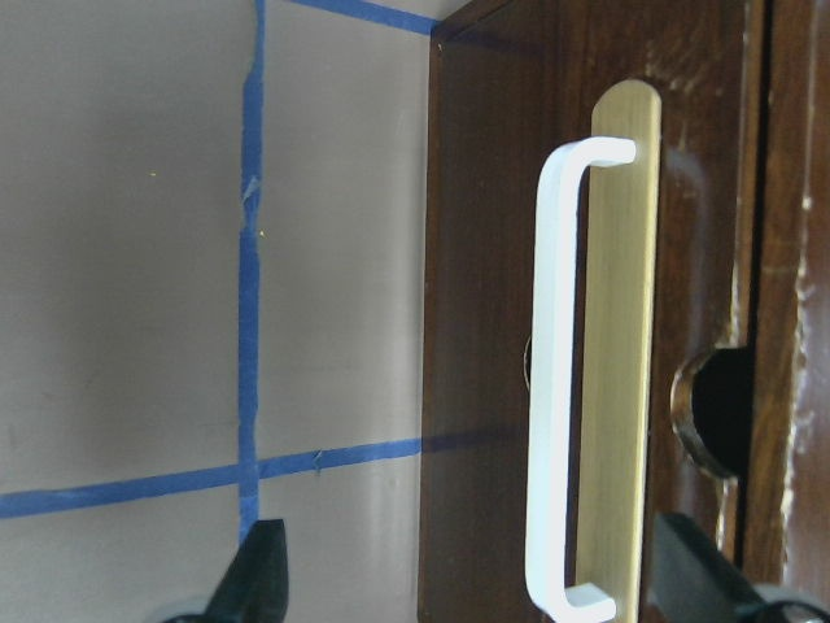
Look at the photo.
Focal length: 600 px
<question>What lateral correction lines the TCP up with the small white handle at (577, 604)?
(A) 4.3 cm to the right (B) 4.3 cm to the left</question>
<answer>(A) 4.3 cm to the right</answer>
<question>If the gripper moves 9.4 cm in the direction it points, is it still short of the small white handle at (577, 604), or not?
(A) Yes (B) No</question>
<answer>(B) No</answer>
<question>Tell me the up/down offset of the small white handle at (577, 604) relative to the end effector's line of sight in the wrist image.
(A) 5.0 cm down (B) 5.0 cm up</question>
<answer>(A) 5.0 cm down</answer>
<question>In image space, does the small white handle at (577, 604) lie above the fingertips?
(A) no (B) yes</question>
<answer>(A) no</answer>
